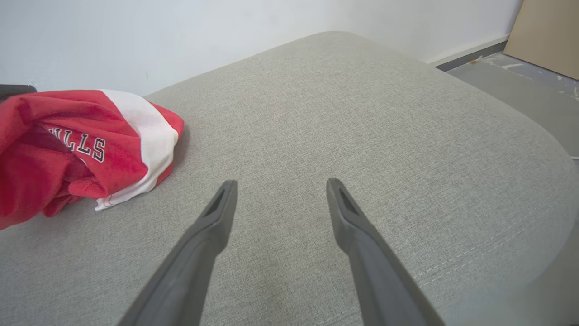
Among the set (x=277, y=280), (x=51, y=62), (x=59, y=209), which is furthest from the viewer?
(x=51, y=62)

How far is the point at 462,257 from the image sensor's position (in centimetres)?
15.2

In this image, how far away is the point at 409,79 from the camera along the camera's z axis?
0.278 m

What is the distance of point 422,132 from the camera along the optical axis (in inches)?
8.61

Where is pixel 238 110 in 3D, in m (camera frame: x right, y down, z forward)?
(-0.069, -0.093, 0.294)

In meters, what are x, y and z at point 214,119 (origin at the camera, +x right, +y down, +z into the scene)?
(-0.099, -0.080, 0.290)

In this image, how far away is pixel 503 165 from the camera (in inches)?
7.30

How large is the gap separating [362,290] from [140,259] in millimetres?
198

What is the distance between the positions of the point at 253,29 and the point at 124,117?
466 mm

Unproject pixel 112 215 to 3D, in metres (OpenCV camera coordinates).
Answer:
(-0.182, 0.036, 0.222)

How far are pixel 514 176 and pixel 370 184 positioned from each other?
11.8cm

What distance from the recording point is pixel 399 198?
0.606 feet

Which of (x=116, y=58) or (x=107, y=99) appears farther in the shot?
(x=116, y=58)

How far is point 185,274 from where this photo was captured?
0.065 meters

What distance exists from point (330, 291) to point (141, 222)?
0.185m

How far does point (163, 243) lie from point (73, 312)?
89 mm

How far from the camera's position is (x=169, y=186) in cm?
23.1

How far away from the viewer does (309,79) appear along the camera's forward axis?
1.043 ft

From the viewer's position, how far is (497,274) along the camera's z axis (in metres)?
0.145

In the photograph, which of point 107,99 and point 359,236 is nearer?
point 359,236

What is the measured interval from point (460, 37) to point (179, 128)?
97.0 centimetres

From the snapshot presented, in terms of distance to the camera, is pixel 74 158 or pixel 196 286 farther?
pixel 74 158

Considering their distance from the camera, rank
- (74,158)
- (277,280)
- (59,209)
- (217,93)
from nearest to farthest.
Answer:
(277,280) → (74,158) → (59,209) → (217,93)
